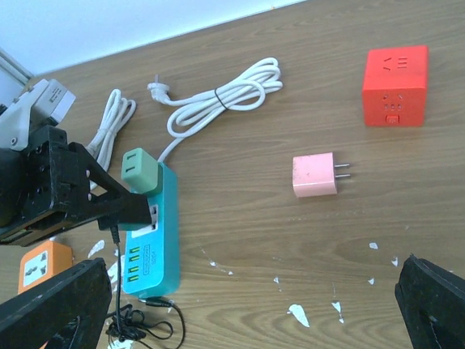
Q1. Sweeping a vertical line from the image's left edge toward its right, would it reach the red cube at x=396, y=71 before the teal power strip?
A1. no

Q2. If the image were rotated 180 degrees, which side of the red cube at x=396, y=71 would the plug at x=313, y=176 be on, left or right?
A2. right

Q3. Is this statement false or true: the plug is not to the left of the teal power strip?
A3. true

